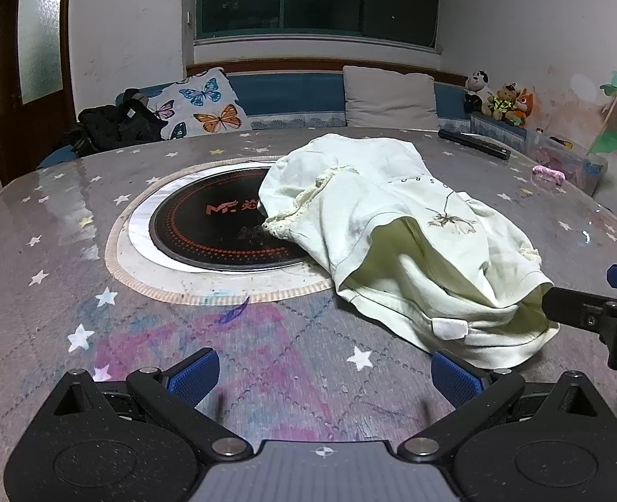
What is the distance between the camera and pixel (221, 444) in cm? Round it. Spell it out.

Six centimetres

Tell me the distance between the camera and the round black cooktop @ (208, 230). Answer in cm. Round it. Spell it out.

Thirty-two centimetres

what depth is pixel (92, 172) at
Answer in cm. Round it. Spell it out.

Forty-eight centimetres

How far off is pixel (427, 206) from whoever took this picture in cm? Round it. Spell it out.

Twenty-six centimetres

